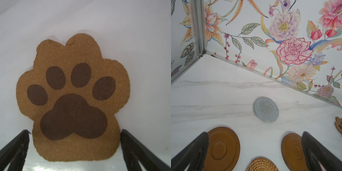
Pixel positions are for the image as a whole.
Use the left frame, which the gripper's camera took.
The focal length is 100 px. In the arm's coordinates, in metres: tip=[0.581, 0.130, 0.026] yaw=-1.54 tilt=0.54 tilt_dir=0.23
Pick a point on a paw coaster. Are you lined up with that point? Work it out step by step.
Paw coaster: pixel (73, 88)
Where the gripper would land: (73, 134)
Gap right in the image ≈ 0.001 m
Gap up in the image ≈ 0.044 m
Image right, in the arm's axes = (cos(yaw), sin(yaw)) = (cos(-1.54), sin(-1.54)) = (0.031, -1.000)
Image up, in the arm's axes = (-sin(yaw), cos(yaw)) = (1.000, 0.031)
Move = gap right × image right + gap up × image up = 0.001 × (0.031, -1.000) + 0.044 × (1.000, 0.031) = (0.044, 0.000) m
New position = tip + move = (0.581, 0.130) + (0.044, 0.000) = (0.625, 0.130) m
Distance to move = √(0.044² + 0.000²) = 0.044 m
Lined up (within 0.02 m)? 0.044 ≥ 0.02, so no
